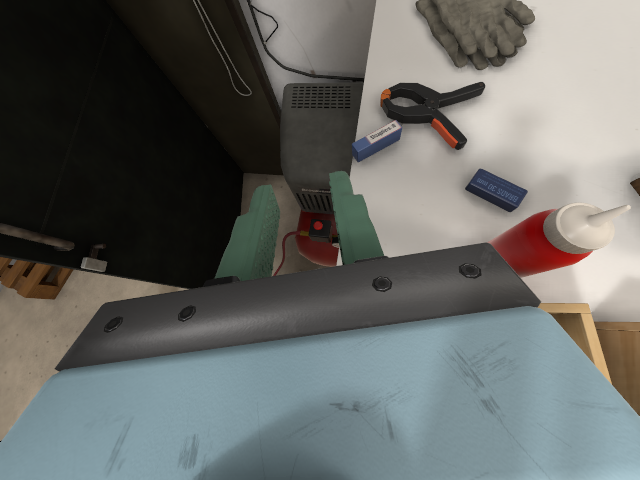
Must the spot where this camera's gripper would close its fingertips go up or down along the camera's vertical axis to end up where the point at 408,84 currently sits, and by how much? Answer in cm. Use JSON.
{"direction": "up", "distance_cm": 23.8}

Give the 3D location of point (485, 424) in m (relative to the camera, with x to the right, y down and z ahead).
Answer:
(0.025, 0.027, 0.037)

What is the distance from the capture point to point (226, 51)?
2.579 feet

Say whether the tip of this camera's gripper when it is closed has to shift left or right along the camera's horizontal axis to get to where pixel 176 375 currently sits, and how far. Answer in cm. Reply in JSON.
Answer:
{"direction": "left", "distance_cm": 2.0}

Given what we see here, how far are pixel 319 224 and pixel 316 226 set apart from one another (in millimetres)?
11

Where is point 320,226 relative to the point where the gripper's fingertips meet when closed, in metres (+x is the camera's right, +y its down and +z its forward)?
(0.011, -0.014, 0.627)

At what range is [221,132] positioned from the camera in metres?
1.18

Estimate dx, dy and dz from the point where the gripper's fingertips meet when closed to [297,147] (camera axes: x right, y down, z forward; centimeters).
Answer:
(-5.6, -24.1, 57.5)

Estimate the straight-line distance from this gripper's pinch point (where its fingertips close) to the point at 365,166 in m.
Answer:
0.29

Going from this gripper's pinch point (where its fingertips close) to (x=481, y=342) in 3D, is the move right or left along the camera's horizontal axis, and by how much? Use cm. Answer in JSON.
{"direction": "right", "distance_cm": 4.0}

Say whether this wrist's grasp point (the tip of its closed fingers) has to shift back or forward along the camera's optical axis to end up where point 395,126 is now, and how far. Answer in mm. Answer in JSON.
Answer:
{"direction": "forward", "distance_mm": 245}

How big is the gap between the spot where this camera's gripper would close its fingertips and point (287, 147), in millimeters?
635

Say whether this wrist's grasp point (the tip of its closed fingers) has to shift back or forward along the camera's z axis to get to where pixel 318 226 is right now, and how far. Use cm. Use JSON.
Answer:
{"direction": "forward", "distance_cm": 62.7}

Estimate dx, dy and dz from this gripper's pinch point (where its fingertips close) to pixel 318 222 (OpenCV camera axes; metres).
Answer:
(0.005, -0.027, 0.631)

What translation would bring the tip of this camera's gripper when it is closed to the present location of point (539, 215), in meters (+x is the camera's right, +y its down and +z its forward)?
(0.208, 0.006, 0.074)

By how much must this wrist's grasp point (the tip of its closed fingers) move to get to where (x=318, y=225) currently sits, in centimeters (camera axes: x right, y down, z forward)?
(0.5, -1.7, 62.8)

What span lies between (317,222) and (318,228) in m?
0.02

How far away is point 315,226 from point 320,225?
0.02 meters

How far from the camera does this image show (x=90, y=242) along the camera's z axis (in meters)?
0.61

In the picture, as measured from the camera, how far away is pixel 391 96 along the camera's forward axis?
43.8 centimetres
